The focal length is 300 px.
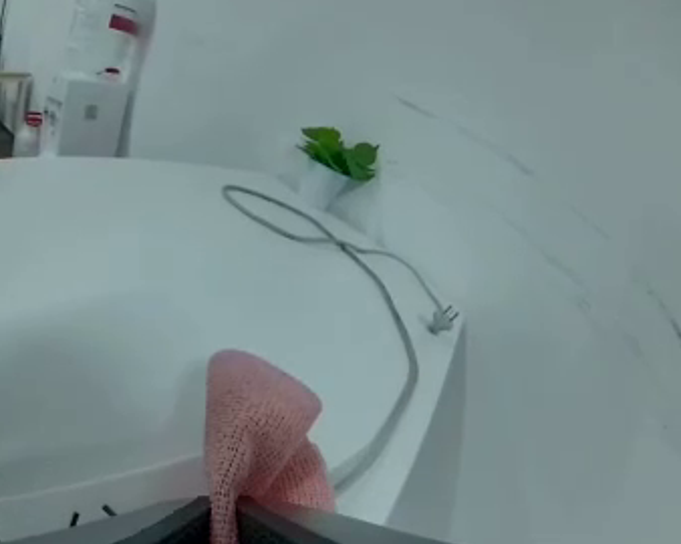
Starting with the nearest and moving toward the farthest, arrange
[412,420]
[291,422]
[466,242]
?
[291,422] → [412,420] → [466,242]

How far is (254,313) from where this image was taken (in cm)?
26.6

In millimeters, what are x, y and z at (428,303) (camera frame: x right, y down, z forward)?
(163, 54, 587)

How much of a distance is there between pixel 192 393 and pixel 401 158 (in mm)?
701

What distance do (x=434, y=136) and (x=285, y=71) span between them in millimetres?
431

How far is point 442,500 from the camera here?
2.455 ft

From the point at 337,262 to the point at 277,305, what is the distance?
216mm

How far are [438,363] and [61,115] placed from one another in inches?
56.14

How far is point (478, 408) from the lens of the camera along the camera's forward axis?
28.07 inches

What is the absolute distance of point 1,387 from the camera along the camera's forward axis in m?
0.082

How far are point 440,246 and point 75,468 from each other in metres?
0.740

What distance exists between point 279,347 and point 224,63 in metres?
0.998

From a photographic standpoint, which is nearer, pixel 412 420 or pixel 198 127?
pixel 412 420

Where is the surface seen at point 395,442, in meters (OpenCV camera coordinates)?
(0.053, 0.135, 0.233)

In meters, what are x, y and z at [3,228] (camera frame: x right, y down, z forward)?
(-0.283, -0.060, 0.166)

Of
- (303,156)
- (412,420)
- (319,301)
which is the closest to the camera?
(412,420)

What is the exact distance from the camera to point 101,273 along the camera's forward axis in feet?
0.642

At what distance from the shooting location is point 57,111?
0.837m

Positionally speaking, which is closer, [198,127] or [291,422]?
[291,422]

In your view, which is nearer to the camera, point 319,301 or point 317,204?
point 319,301

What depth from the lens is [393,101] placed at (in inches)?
28.16

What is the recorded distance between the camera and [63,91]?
0.801 metres

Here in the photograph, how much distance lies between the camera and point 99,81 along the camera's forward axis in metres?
0.894
